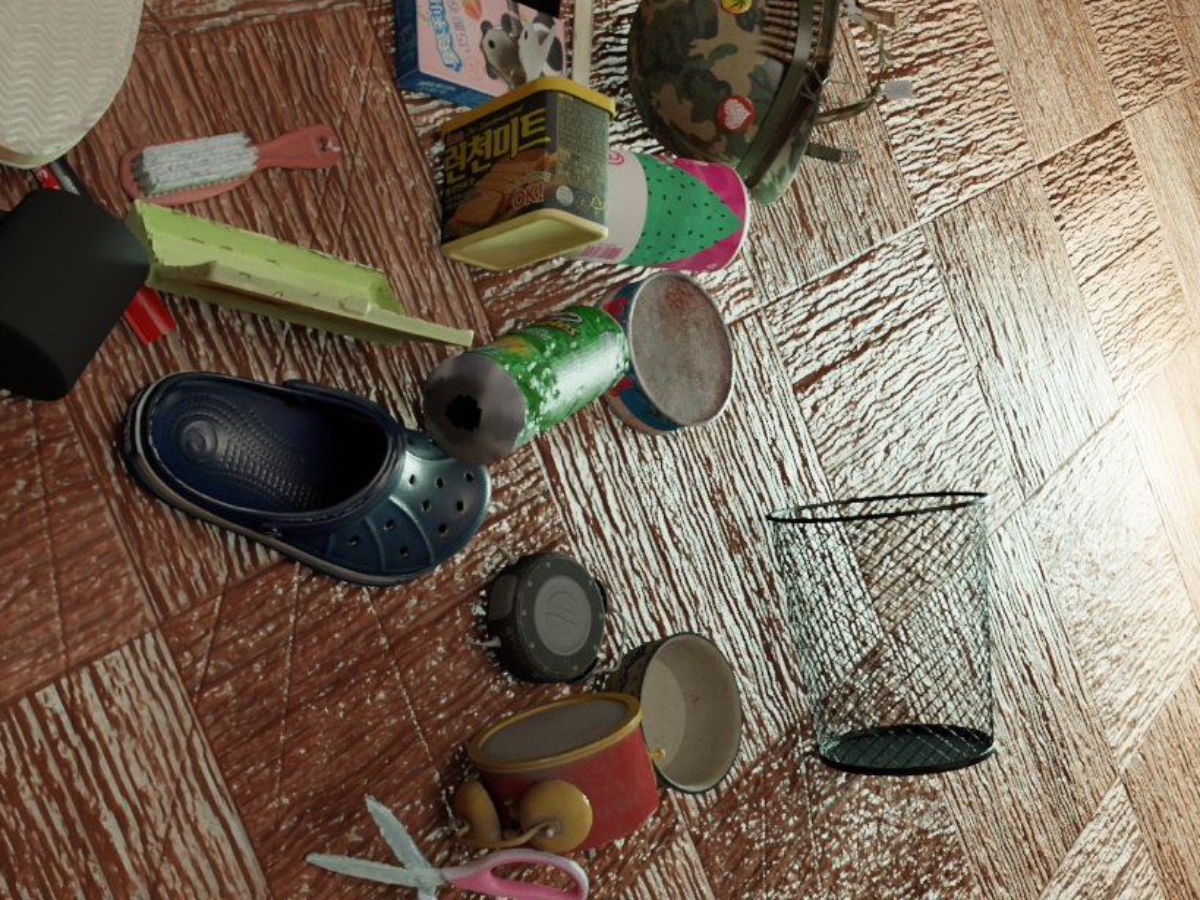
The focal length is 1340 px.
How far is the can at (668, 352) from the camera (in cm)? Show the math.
Edge pixels: (666, 271), (666, 432)
Real size parallel to the image plane ≈ 13.2 cm
Apparent size = 432 − 271 = 161 px
Distance from the camera = focal length × real size ÷ apparent size = 1340 × 13.2 ÷ 161 = 109.9 cm
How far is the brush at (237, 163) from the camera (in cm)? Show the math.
Edge pixels: (122, 183), (341, 144)
Real size parallel to the image plane ≈ 14.3 cm
Apparent size = √((341 − 122)² + (183 − 144)²) = 222 px
Distance from the camera = focal length × real size ÷ apparent size = 1340 × 14.3 ÷ 222 = 86.3 cm
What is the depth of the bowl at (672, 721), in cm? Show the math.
Edge pixels: (637, 646), (719, 782)
Real size parallel to the image plane ≈ 11.8 cm
Apparent size = √((719 − 637)² + (782 − 646)²) = 159 px
Distance from the camera = focal length × real size ÷ apparent size = 1340 × 11.8 ÷ 159 = 99.4 cm
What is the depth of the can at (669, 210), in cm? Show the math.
Edge pixels: (567, 254), (744, 188)
Real size parallel to the image plane ≈ 14.8 cm
Apparent size = √((744 − 567)² + (254 − 188)²) = 189 px
Distance from the camera = focal length × real size ÷ apparent size = 1340 × 14.8 ÷ 189 = 104.9 cm
